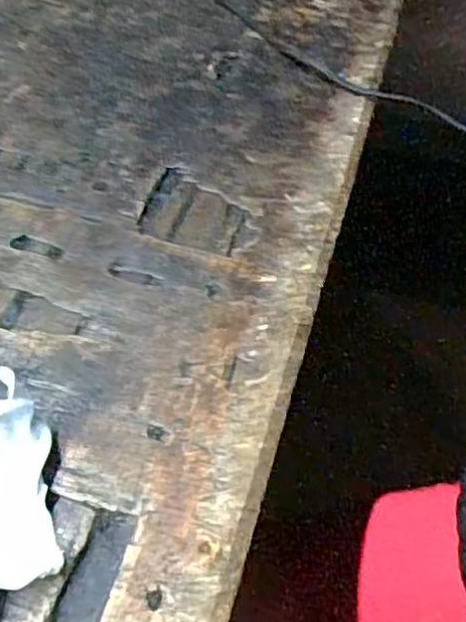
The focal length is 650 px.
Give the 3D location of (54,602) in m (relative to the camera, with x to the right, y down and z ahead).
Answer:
(-0.065, 0.105, 0.243)

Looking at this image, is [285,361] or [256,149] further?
[256,149]

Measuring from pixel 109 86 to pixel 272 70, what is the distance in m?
0.122

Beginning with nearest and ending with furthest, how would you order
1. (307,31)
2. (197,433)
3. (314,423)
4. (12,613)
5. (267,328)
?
(12,613)
(197,433)
(267,328)
(307,31)
(314,423)

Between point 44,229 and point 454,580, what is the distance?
0.291 meters

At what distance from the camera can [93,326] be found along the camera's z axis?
0.322m

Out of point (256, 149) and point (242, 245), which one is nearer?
point (242, 245)

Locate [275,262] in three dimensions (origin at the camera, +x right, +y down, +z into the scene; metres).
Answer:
(0.023, -0.027, 0.357)

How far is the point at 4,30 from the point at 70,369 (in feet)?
1.096

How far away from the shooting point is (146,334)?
0.321 meters

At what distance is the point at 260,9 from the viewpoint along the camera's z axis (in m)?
0.531

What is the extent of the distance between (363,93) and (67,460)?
12.98 inches

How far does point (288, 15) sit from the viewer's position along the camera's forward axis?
533 mm

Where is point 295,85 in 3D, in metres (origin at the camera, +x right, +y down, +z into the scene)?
(0.045, -0.164, 0.466)

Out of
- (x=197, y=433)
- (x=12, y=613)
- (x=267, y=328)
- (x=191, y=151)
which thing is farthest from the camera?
(x=191, y=151)

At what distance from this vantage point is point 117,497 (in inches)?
10.61

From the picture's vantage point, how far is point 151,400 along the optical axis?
29.9 centimetres

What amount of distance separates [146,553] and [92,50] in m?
0.379

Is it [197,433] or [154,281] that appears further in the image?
[154,281]

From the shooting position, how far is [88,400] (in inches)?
11.69

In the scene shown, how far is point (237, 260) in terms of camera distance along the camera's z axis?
1.169 feet

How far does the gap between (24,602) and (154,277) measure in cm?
16.4

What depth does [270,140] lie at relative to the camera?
1.393 feet
